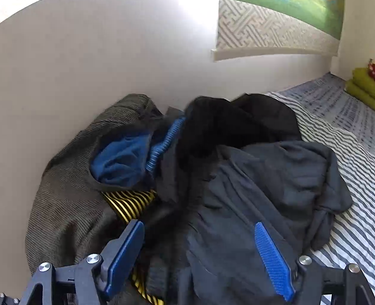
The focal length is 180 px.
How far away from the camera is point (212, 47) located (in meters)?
0.43

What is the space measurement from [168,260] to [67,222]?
139mm

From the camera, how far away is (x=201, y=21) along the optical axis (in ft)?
1.20

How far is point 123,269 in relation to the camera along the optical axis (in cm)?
7.0

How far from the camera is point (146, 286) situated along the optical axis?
0.587 feet

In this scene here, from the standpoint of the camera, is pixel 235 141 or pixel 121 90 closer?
pixel 235 141

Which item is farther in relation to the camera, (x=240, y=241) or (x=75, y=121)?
(x=75, y=121)

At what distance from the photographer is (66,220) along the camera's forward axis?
0.619 feet

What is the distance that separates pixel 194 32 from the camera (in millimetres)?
374

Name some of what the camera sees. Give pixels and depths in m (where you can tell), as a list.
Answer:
- wall hanging [281,6]
- grey houndstooth jacket [70,203]: 0.225 m
- dark grey-black garment [257,199]: 0.211 m
- blue garment [120,161]: 0.247 m

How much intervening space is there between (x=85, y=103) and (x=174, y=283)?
0.35m

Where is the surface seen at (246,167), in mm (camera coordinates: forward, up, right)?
(232, -19, 77)

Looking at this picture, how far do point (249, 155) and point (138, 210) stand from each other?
170 millimetres

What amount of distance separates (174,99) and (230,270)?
39.6 cm

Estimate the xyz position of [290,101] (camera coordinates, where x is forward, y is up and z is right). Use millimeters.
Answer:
(622, 213, 399)

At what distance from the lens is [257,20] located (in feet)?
1.21

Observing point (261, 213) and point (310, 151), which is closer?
point (261, 213)

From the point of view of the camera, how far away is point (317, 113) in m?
0.59
